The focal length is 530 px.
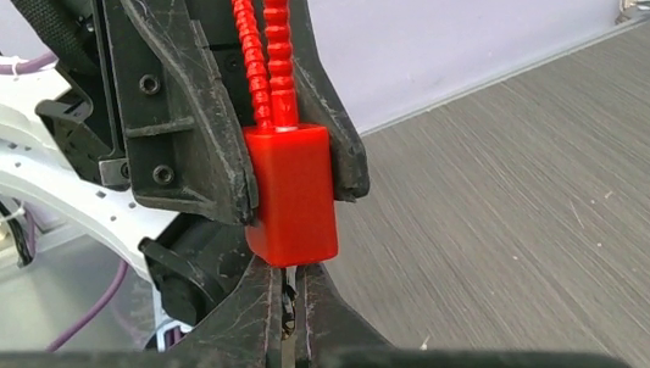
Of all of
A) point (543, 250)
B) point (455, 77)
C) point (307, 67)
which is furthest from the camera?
point (455, 77)

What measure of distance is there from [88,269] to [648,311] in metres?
0.585

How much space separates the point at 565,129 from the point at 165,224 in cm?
45.6

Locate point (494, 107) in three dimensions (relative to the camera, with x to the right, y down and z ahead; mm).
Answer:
(212, -95, 675)

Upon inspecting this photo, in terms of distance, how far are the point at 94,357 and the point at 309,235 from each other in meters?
0.086

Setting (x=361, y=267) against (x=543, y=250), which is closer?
(x=543, y=250)

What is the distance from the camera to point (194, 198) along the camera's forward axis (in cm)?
15.5

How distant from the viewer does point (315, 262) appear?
0.396 ft

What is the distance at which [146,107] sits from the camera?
0.171 m

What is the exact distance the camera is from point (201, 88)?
0.425 feet

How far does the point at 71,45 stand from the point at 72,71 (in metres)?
0.028

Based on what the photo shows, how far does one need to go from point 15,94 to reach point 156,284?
175 mm

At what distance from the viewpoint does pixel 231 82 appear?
18.2 cm

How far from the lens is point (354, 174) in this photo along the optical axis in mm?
122

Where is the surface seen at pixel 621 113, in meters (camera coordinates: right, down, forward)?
(0.332, -0.078, 0.608)

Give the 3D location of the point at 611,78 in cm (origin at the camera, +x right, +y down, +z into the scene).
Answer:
(34.9, -12.8, 66.0)

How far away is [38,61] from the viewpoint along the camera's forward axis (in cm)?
36.5

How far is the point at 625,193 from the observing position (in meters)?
0.521

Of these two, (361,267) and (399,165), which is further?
(399,165)

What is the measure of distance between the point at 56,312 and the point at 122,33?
52.2cm

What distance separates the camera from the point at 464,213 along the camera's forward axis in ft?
1.805

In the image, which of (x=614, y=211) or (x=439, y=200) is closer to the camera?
(x=614, y=211)

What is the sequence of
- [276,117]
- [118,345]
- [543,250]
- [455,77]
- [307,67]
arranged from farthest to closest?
1. [455,77]
2. [118,345]
3. [543,250]
4. [307,67]
5. [276,117]
